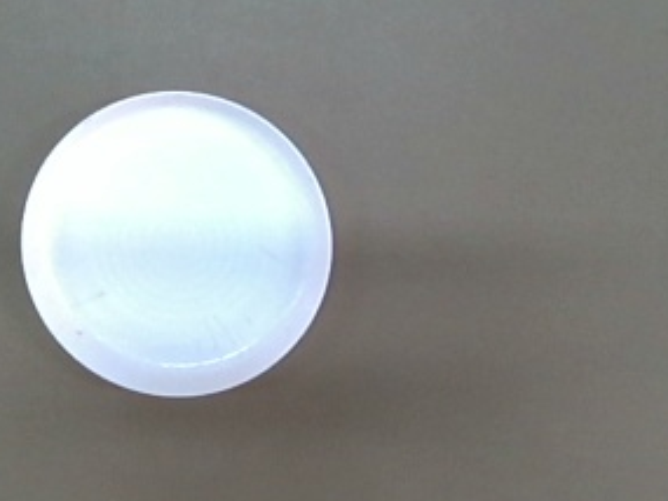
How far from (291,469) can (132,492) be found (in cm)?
10.3

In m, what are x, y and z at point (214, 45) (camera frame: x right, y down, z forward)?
(-0.071, -0.120, 0.529)

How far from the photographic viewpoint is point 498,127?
1.812ft

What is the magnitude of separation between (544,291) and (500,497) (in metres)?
0.14

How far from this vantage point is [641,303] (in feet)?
1.90

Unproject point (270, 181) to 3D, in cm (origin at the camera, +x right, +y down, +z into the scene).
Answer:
(-3.8, -4.1, 53.6)

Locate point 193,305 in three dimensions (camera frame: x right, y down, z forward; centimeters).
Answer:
(-8.6, 3.3, 54.5)

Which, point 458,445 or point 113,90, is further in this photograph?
point 458,445

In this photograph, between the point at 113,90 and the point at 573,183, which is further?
the point at 573,183

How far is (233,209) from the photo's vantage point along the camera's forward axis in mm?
538

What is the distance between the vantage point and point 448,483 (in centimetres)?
58.5

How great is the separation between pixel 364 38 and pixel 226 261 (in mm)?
154

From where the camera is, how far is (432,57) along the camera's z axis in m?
0.54

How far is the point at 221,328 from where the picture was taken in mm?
548

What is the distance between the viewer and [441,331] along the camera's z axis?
1.867ft

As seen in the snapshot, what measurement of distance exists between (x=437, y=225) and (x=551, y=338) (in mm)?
102

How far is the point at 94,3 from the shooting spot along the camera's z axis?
51.9cm

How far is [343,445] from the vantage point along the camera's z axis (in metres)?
0.57

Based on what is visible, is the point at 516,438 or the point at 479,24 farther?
the point at 516,438

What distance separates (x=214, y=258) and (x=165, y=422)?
111 millimetres

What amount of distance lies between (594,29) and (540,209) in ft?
0.36
